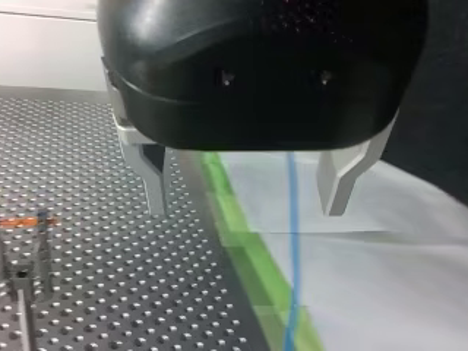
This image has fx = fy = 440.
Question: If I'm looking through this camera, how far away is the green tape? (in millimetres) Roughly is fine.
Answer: 465 millimeters

